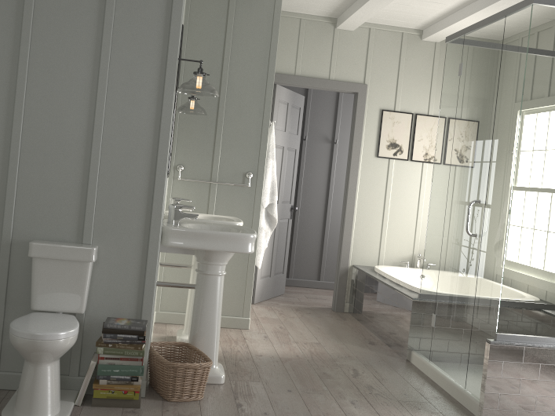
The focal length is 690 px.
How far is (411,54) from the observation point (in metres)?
6.66

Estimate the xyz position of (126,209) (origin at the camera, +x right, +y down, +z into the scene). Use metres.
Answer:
(-0.79, 0.01, 3.62)

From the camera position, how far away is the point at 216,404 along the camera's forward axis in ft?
12.1

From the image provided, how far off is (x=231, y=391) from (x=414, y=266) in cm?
329

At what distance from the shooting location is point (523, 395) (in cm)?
386

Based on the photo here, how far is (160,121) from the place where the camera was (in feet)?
11.9

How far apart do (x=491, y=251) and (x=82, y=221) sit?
7.49 ft

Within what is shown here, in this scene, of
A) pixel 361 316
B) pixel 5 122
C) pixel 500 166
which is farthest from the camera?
pixel 361 316

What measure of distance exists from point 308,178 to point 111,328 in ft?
15.4

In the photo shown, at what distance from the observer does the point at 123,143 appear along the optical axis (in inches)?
141

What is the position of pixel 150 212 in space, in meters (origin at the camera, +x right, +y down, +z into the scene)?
(-0.67, 0.02, 3.63)

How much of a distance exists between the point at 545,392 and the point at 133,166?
257 centimetres

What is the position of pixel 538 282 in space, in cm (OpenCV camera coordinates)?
(145, 41, 389)

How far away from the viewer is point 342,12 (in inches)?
248

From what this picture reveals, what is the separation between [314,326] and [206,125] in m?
1.93

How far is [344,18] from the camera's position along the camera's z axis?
623cm

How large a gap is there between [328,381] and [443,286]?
1.02 metres

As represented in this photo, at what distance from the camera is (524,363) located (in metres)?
3.85

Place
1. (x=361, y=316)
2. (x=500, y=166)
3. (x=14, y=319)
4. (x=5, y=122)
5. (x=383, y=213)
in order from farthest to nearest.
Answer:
(x=383, y=213) > (x=361, y=316) > (x=500, y=166) > (x=5, y=122) > (x=14, y=319)

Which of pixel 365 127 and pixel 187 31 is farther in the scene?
pixel 365 127

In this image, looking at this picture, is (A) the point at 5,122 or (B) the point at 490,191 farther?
(B) the point at 490,191

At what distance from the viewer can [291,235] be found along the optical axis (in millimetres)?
7930

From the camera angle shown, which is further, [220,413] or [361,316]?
[361,316]
